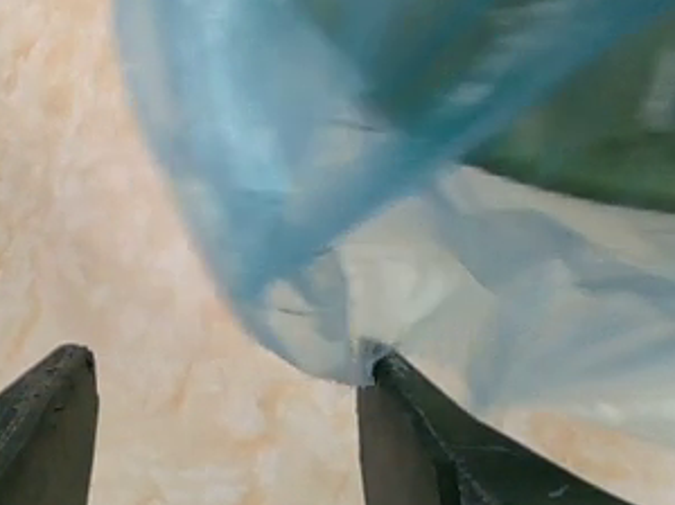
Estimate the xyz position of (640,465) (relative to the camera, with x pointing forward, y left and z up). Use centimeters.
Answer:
(37.1, -12.0, -8.5)

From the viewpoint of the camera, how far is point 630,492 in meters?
0.37

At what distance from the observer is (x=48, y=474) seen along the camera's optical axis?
107 millimetres

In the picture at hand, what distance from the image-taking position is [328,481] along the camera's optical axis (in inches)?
17.16

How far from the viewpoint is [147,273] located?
0.50 metres

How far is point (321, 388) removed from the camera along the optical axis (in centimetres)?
44.3

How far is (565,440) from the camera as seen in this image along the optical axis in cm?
38.5

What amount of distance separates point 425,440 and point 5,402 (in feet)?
0.17

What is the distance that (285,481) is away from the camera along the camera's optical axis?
0.45 metres

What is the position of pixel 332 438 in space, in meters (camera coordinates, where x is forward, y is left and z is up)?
(0.437, 0.003, -0.092)

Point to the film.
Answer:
(477, 48)

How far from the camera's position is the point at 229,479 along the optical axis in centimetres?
46.4

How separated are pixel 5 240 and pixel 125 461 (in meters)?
0.18
